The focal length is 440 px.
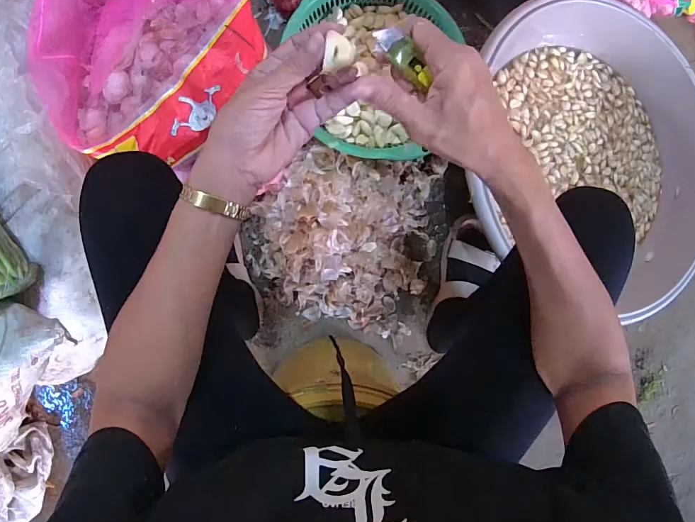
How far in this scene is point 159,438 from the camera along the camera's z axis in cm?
30.2

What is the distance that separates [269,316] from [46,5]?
2.100ft

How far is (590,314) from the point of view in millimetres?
307

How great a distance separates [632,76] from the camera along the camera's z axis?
0.730m

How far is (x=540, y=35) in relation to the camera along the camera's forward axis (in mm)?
719

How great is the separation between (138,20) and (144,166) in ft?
0.851

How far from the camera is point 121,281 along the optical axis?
367mm

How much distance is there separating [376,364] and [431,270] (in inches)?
7.91

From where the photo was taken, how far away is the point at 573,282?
0.305 meters

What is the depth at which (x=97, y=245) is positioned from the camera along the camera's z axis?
0.351 m

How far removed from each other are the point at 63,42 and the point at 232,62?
22.5cm

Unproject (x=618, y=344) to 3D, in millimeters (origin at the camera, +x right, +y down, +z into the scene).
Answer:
(225, 72, 309)

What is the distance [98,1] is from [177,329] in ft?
1.461

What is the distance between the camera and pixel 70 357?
1.963 feet

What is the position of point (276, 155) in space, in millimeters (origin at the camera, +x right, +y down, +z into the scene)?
(-53, -79, 321)

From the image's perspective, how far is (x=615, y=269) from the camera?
36.3 cm

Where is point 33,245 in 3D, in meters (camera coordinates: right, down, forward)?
(-0.406, -0.014, 0.462)

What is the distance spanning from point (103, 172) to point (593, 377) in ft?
1.536
